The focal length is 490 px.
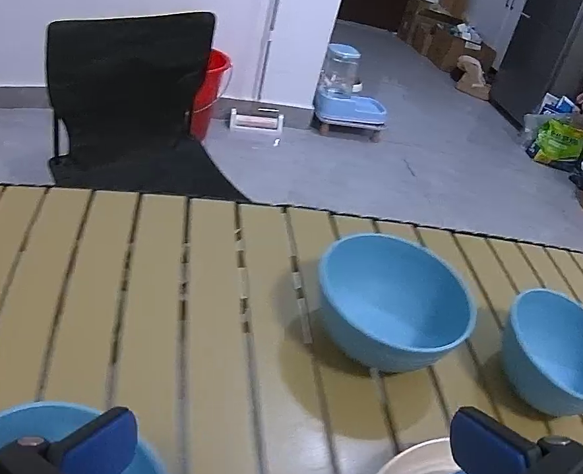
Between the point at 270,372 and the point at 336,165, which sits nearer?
the point at 270,372

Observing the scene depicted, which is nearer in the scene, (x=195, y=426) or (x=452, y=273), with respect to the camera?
(x=195, y=426)

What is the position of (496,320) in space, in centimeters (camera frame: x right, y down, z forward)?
(24.4, 9.4, 54.3)

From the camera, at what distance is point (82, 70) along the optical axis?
85.9 centimetres

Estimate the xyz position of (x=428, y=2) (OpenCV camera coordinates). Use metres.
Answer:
(1.157, -2.048, 3.800)

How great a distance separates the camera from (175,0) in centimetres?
156.5

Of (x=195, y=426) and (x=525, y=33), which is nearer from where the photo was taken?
(x=195, y=426)

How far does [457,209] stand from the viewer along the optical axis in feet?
5.817

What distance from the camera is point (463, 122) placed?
2.571 meters

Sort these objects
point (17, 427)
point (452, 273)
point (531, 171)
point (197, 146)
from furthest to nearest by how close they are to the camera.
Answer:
point (531, 171)
point (197, 146)
point (452, 273)
point (17, 427)

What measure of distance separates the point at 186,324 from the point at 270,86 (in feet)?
5.030

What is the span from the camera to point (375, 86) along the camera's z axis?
267.1 cm

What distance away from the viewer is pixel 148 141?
105.0 centimetres

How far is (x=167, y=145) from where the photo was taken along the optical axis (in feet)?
3.558

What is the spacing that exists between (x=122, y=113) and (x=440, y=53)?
10.106 feet

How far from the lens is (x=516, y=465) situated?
94 millimetres

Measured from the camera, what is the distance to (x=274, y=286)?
1.660ft

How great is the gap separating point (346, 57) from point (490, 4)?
2381mm

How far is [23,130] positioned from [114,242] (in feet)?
4.689

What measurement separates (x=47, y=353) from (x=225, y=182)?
2.339 ft

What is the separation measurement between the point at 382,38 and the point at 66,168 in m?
3.325

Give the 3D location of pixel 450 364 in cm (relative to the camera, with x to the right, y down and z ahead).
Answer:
(16.2, 12.8, 47.1)

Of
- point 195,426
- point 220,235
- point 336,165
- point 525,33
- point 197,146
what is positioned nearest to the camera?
point 195,426
